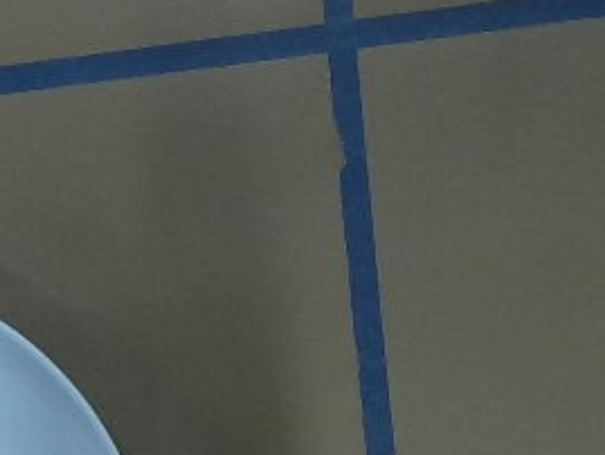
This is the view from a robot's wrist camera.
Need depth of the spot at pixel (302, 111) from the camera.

Depth: 36.4 cm.

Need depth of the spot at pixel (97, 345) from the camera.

Depth: 36.6 cm.

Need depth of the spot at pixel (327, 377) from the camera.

Depth: 35.7 cm.

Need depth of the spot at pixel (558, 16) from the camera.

Depth: 35.8 cm.

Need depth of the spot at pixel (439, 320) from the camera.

Depth: 35.4 cm.

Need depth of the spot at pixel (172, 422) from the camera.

Depth: 36.1 cm.

